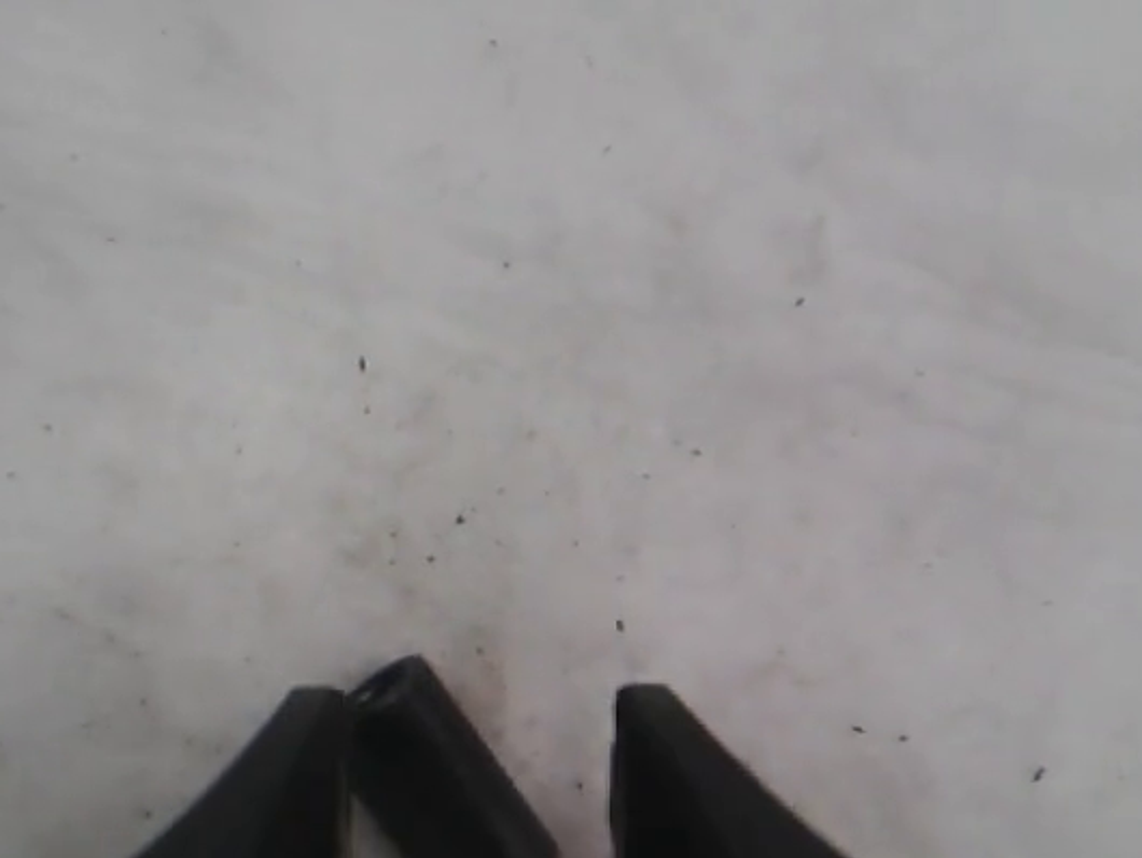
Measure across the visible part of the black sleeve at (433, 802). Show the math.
Real size ≈ 1.7 cm
Endpoints: (388, 835), (495, 758)
Apparent size = sqrt((495 - 388)^2 + (835 - 758)^2) = 132 px
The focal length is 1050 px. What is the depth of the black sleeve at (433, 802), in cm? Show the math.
Depth = focal length * real size / apparent size = 1050 * 1.7 / 132 = 13.5 cm
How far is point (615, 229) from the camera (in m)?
0.17
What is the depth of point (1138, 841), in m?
0.18
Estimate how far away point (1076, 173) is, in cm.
18.8
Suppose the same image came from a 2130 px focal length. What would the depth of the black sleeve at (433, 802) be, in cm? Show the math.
Depth = focal length * real size / apparent size = 2130 * 1.7 / 132 = 27.4 cm
